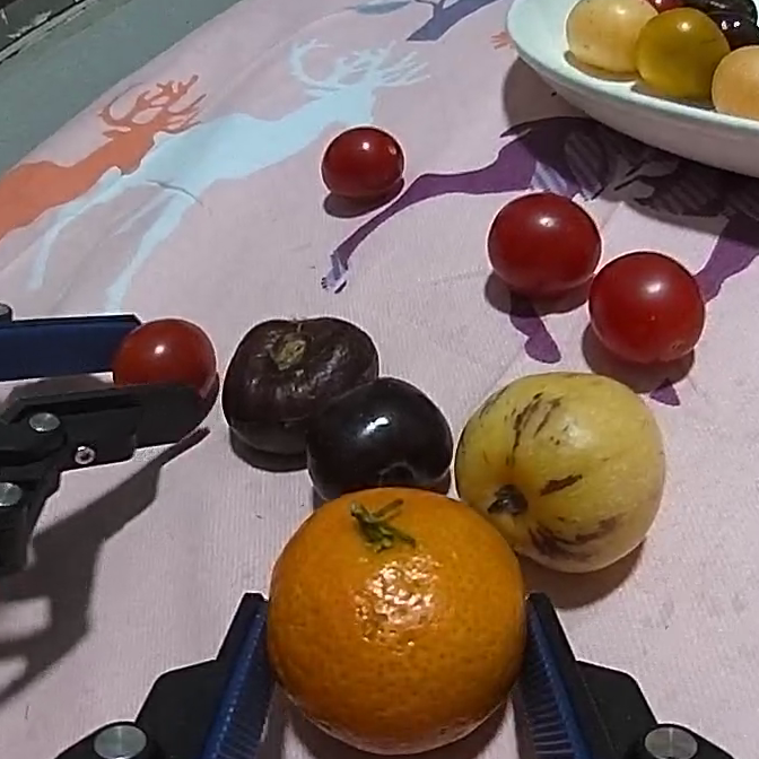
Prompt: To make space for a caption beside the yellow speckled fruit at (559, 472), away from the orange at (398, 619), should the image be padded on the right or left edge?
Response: right

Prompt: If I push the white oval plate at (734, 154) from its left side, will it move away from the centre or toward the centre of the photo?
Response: away from the centre

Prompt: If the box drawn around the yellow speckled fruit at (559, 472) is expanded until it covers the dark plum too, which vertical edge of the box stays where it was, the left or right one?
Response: right

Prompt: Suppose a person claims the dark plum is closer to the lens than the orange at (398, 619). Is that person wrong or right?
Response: wrong

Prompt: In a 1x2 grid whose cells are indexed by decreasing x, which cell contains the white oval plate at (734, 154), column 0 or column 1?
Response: column 0

